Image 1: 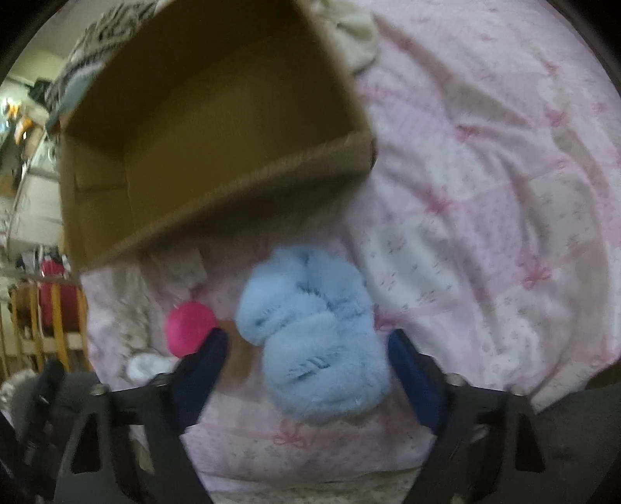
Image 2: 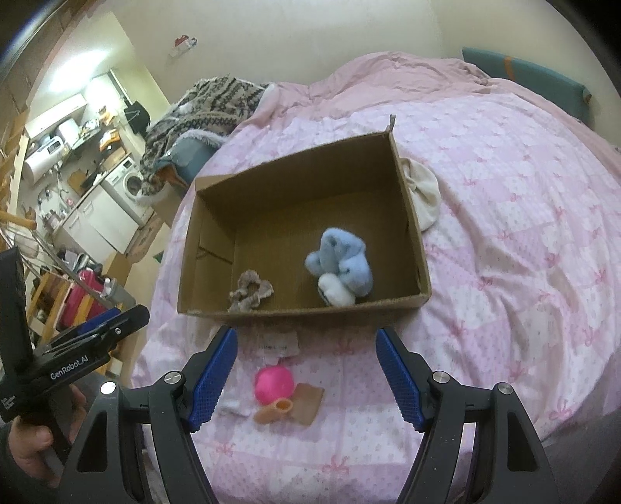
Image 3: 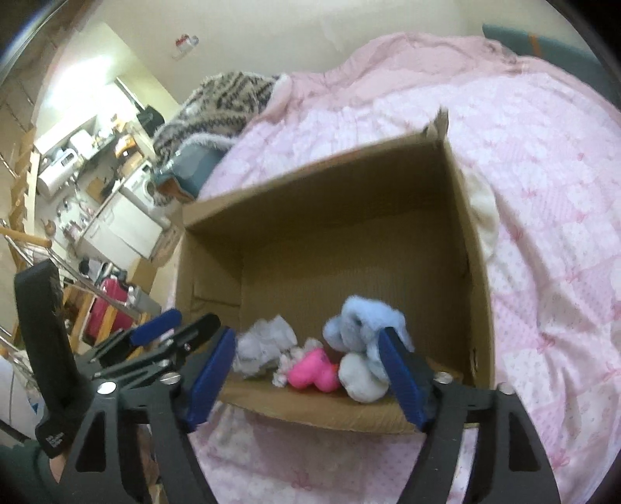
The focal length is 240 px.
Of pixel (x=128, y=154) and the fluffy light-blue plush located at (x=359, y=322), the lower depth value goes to the fluffy light-blue plush located at (x=359, y=322).
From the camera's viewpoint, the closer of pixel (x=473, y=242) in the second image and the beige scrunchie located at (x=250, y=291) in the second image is pixel (x=473, y=242) in the second image.
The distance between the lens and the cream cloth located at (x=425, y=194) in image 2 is 0.324 m.
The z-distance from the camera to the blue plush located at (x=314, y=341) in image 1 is 0.084 m.
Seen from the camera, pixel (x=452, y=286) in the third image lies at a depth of 0.192 m.
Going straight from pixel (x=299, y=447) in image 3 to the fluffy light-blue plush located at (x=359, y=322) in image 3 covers 0.157 m.
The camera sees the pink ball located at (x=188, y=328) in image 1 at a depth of 0.162 m.
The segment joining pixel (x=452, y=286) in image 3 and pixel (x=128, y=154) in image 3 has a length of 3.400 m.
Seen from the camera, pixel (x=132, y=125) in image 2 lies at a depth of 2.043 m.
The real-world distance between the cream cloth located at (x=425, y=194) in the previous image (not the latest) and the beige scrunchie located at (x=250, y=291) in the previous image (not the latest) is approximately 0.306 m.
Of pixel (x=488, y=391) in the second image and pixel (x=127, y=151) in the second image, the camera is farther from pixel (x=127, y=151) in the second image.
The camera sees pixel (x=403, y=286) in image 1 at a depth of 0.130 m.
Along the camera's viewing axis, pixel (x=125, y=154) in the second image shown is 2.129 m out.
